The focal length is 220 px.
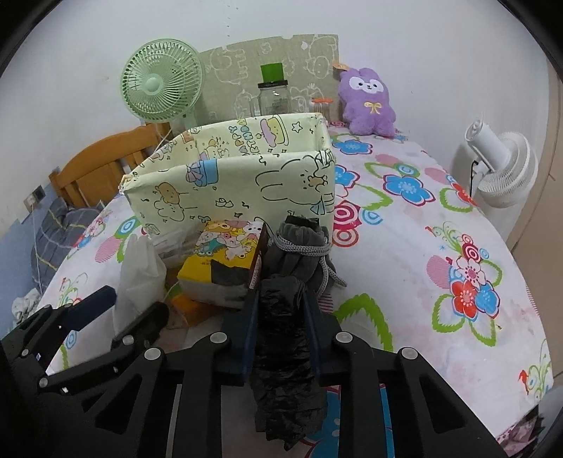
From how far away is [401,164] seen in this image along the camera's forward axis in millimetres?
325

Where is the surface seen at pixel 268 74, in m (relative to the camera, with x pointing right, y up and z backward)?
(-0.026, 0.380, -0.389)

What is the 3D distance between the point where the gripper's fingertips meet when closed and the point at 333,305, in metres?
0.054

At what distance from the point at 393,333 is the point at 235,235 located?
14.1 cm

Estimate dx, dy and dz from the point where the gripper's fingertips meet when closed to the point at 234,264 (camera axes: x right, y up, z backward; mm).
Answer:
(-30, 22, -9)

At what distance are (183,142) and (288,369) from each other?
292 mm

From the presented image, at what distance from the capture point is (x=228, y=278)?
0.419 feet

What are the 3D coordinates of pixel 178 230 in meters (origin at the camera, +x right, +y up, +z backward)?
(-0.096, 0.010, -0.192)

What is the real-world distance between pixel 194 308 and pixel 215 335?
6.8 cm

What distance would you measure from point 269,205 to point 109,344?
0.206 meters

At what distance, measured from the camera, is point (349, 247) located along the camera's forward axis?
0.664 feet

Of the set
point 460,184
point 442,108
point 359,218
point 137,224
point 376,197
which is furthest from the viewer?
point 460,184

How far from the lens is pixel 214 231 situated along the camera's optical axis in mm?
162

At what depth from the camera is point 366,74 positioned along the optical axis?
41.6 cm

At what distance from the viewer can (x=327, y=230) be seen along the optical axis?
6.21 inches

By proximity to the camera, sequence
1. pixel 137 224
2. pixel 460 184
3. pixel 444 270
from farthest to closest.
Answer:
pixel 460 184 → pixel 137 224 → pixel 444 270

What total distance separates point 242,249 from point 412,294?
0.471 ft

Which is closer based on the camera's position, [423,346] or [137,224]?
[423,346]

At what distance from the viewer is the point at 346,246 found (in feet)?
0.669

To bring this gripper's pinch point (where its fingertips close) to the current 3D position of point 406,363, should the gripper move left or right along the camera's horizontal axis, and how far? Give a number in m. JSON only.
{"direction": "right", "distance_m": 0.043}

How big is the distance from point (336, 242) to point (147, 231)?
0.200 metres

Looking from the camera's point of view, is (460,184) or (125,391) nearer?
(125,391)

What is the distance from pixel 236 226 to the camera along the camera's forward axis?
0.172 m

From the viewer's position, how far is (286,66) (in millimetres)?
463

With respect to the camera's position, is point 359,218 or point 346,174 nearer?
point 359,218

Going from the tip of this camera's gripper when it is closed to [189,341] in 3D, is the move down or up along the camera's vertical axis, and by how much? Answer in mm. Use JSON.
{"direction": "down", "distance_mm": 38}

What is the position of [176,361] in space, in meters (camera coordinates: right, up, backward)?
(-0.038, -0.044, -0.064)
